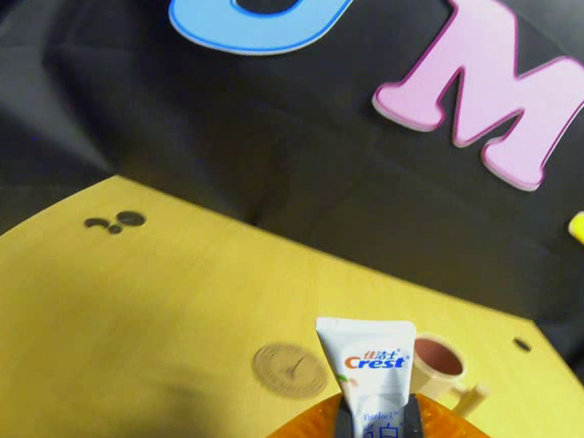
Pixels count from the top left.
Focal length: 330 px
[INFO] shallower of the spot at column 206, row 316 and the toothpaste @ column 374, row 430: The toothpaste @ column 374, row 430.
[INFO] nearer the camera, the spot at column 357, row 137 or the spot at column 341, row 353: The spot at column 341, row 353.
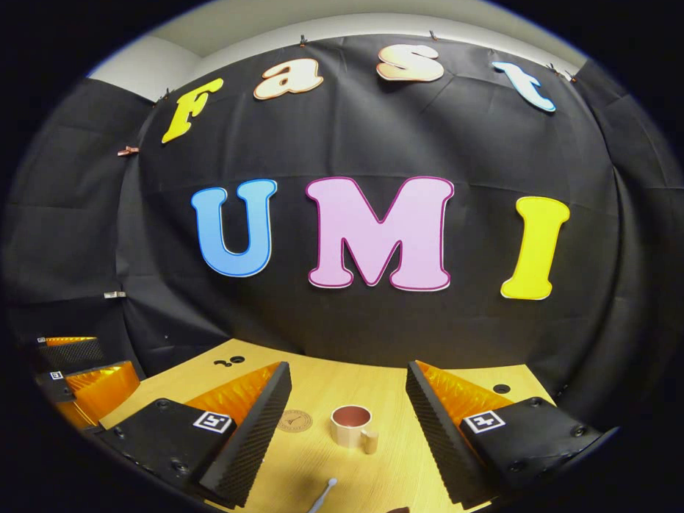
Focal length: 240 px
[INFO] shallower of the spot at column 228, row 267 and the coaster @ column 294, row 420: The coaster @ column 294, row 420.
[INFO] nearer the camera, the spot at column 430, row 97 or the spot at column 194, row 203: The spot at column 430, row 97.
